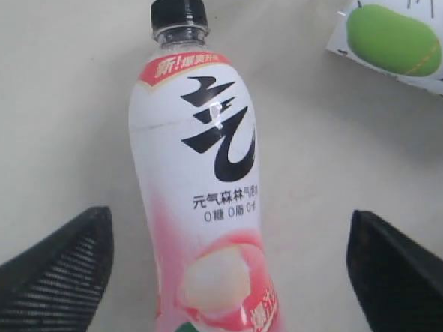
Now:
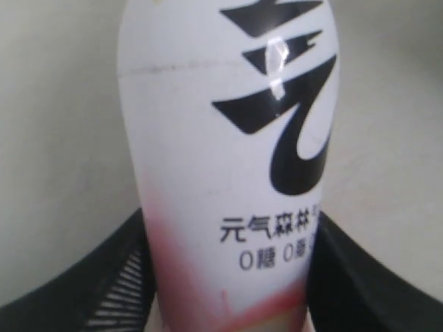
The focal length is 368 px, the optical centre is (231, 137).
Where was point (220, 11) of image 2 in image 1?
[180, 96]
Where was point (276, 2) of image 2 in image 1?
[207, 88]
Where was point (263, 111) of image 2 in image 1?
[207, 141]
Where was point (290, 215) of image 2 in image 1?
[229, 192]
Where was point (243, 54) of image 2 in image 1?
[194, 115]
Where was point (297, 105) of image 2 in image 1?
[225, 135]
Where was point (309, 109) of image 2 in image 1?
[232, 136]
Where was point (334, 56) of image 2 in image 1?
[246, 107]
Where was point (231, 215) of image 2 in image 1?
[197, 194]
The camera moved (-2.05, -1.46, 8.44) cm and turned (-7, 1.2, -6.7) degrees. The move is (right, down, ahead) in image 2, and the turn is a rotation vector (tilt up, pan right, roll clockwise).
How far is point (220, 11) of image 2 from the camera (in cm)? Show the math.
Match in image 1: (180, 96)
Lens distortion: small
Without the rotation = (180, 96) rotated by (7, -1.2, 6.7) degrees = (179, 43)
Shift in x = 179 - 220 = -41 px
Pixels from centre = 179 - 231 = -52 px
Depth = (focal length * move right - pixels from centre * move ahead) / shift = (368 * (-2.05) - (-52) * 8.44) / (-41) = (-754.4 - (-438.88)) / (-41) = -315.52 / (-41) = 7.7 cm
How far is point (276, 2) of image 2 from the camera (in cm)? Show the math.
Match in image 1: (207, 88)
Lens distortion: small
Without the rotation = (207, 88) rotated by (7, -1.2, 6.7) degrees = (207, 38)
Shift in x = 207 - 276 = -69 px
Pixels from centre = 207 - 231 = -24 px
Depth = (focal length * move right - pixels from centre * move ahead) / shift = (368 * (-2.05) - (-24) * 8.44) / (-69) = (-754.4 - (-202.56)) / (-69) = -551.84 / (-69) = 8.0 cm
